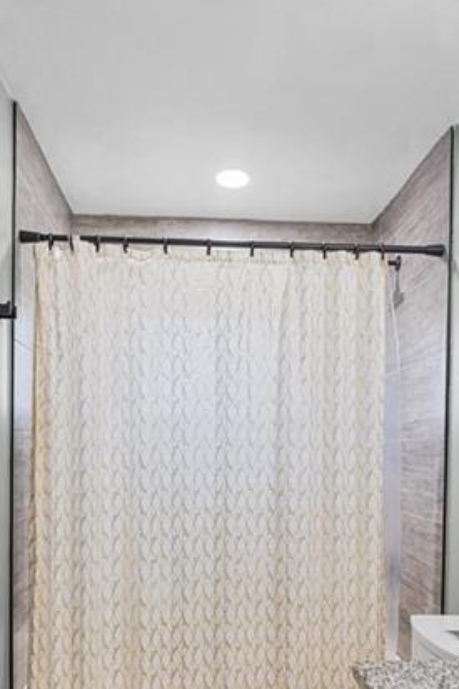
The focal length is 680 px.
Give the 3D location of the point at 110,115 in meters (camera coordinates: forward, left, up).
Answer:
(2.34, 0.39, 0.75)

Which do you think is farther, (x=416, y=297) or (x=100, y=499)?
(x=416, y=297)

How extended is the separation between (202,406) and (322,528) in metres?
0.59

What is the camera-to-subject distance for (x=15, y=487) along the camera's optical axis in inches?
86.2

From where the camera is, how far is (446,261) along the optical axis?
2.40 m

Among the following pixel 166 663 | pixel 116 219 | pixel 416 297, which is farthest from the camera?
pixel 116 219

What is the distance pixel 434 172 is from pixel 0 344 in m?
1.64

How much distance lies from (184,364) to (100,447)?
40cm

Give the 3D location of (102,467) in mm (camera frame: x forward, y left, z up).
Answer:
(2232, 426, -418)

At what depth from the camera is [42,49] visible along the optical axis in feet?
6.45

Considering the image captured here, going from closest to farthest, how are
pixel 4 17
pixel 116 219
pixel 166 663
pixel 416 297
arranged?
pixel 4 17 < pixel 166 663 < pixel 416 297 < pixel 116 219

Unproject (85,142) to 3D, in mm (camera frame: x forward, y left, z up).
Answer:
(2533, 519, 717)

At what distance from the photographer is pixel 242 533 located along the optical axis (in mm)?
2276

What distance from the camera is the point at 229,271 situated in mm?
2361

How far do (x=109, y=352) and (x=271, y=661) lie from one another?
3.96ft

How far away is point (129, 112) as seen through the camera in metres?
2.31

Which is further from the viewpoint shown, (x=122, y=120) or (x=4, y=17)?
(x=122, y=120)

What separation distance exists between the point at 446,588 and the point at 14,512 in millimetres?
1475

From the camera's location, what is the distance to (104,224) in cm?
334

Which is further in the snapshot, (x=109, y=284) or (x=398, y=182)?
(x=398, y=182)

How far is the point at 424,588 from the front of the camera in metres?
2.40

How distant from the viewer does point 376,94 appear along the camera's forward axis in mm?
2197

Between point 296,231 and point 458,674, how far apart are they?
2.55 metres
